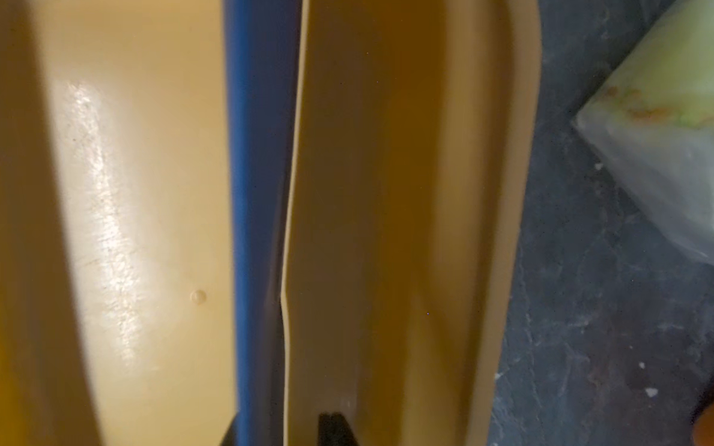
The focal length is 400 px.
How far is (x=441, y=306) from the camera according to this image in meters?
0.119

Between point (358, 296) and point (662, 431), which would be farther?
point (662, 431)

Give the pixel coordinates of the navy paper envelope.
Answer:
(259, 90)

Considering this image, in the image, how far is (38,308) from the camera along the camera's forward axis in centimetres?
13.7

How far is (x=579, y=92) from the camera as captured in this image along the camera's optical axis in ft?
0.526

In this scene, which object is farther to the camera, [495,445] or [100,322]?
[495,445]

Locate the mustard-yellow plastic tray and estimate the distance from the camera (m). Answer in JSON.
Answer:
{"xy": [513, 90], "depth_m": 0.086}

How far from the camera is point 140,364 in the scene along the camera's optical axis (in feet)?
0.511

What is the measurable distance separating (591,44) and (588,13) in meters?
0.010

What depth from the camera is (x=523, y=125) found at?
8.9 centimetres

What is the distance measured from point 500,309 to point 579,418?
146 millimetres

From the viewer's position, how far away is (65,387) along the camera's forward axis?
0.150 meters

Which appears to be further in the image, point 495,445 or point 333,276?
point 495,445

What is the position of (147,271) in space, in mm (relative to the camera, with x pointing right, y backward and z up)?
(-81, -145, -17)

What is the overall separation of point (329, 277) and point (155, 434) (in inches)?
3.94

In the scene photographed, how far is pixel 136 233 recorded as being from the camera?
0.460ft

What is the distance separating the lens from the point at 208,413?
16.9 centimetres

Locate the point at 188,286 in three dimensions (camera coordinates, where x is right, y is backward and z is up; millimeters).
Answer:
(-66, -150, -23)

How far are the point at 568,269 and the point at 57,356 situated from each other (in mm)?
210
